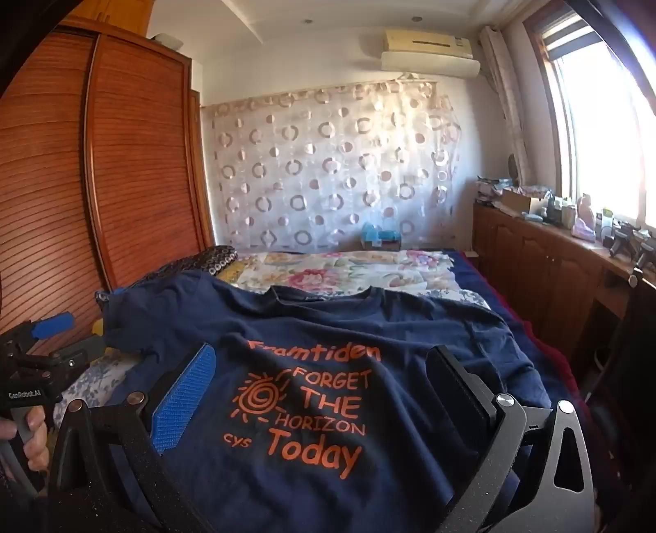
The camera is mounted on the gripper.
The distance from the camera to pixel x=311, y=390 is 25.7cm.
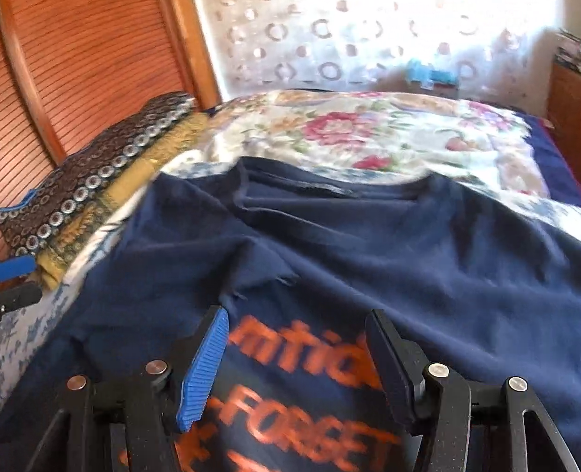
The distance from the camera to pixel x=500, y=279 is 15.9cm.
